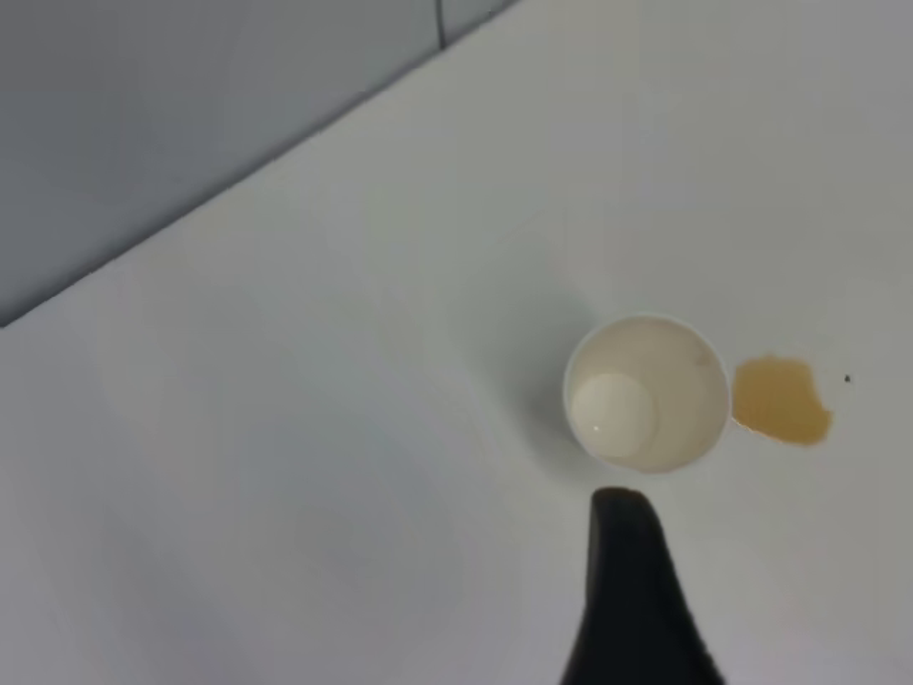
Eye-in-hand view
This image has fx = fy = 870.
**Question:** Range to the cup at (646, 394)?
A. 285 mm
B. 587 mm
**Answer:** B. 587 mm

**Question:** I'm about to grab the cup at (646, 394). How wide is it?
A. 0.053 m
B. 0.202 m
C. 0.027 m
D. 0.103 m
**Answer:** D. 0.103 m

